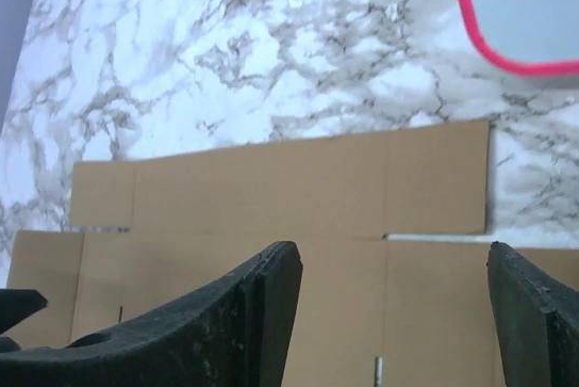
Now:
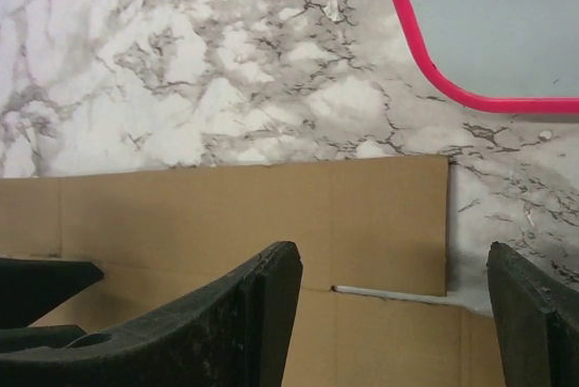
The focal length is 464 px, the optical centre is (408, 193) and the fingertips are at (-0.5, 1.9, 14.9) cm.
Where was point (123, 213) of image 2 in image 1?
[193, 188]
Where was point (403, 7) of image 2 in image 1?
out of view
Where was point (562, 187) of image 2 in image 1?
out of view
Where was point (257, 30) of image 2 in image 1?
[325, 30]
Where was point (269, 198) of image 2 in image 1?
[330, 166]
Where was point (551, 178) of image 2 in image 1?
[575, 133]
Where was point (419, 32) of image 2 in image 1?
[473, 10]
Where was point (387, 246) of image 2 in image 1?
[434, 197]
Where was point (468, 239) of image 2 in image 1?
[504, 187]
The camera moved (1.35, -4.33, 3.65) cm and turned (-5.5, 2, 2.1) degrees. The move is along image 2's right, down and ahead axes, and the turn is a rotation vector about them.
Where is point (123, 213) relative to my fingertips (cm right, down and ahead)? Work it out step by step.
Match in image 1: (193, 188)
Lens distortion: small
Corrected for the turn = (193, 188) rotated by (5.5, -2, -2.1) degrees = (171, 151)
Parallax in y = 151 - 213 = -62 px
Pixels from centre = 151 - 193 = -42 px
Depth = (focal length × move down - pixels from centre × move ahead) / parallax = (464 × (-4.33) - (-42) × 3.65) / (-62) = (-2009.12 - (-153.3)) / (-62) = -1855.82 / (-62) = 29.9 cm
Right of the camera ≈ -18.5 cm
Down from the camera ≈ 1.3 cm
From the fingertips = (right, down, depth) - fingertips = (-18.5, 1.3, 29.9) - (-0.5, 1.9, 14.9) = (-18.0, -0.6, 15.0) cm
Would closing now pinch that exact spot? no
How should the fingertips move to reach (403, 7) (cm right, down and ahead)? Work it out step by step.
Match in image 1: out of view, so can't triangulate
Depth by eye ≈ 14.2 cm
Right of the camera = (x - centre x) × depth / focal length = (403 - 408) × 14.2 / 464 = -0.2 cm
Down from the camera = (y - centre y) × depth / focal length = (7 - 193) × 14.2 / 464 = -5.7 cm
From the fingertips = (right, down, depth) - fingertips = (-0.2, -5.7, 14.2) - (-0.5, 1.9, 14.9) = (0.3, -7.6, -0.7) cm
Would closing now pinch that exact spot? no
